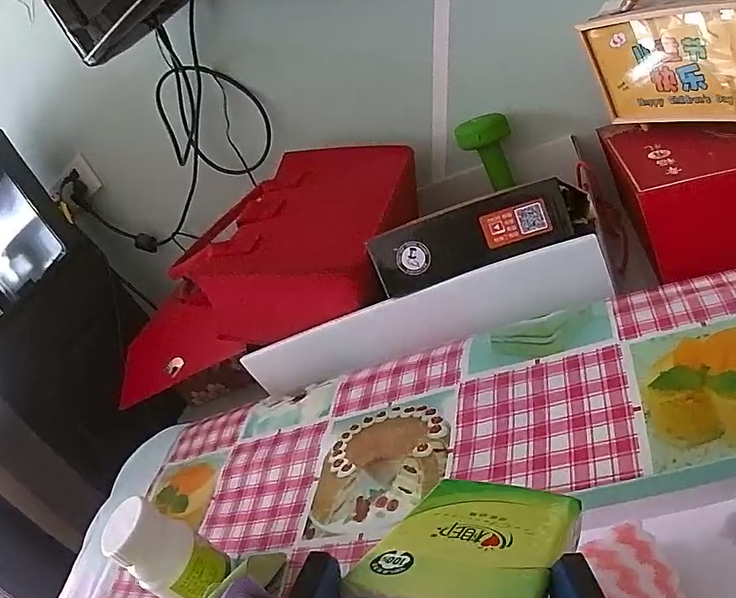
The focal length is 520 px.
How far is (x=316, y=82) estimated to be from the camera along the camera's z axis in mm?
703

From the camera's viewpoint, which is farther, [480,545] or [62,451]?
[62,451]

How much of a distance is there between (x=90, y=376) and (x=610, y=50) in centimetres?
85.6

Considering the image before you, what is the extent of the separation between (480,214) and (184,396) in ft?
2.072

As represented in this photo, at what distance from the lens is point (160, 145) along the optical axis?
81.4 centimetres

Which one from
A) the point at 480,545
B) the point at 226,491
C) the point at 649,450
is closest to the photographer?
the point at 480,545

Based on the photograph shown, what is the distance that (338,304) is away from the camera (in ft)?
1.698

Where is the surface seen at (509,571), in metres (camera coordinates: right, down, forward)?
(0.031, 0.060, 0.100)

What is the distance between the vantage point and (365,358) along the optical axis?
52.4 cm

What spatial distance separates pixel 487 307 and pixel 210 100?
0.568 meters

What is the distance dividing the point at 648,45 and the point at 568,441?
434 millimetres

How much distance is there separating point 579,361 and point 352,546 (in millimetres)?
200

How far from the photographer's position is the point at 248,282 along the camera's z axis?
21.18 inches

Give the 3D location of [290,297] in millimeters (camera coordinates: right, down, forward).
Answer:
(-80, -3, 531)

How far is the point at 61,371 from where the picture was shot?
0.727m

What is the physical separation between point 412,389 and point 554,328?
0.401 ft

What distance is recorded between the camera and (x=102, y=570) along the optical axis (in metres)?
0.452

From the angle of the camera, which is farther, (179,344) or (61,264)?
(61,264)

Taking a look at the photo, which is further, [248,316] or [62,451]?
[62,451]

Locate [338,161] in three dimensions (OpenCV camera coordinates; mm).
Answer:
(-43, -191, 696)

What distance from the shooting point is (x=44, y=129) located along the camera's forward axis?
0.853 m

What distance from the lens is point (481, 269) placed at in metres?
0.446

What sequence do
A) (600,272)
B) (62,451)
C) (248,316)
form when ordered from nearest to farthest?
(600,272), (248,316), (62,451)
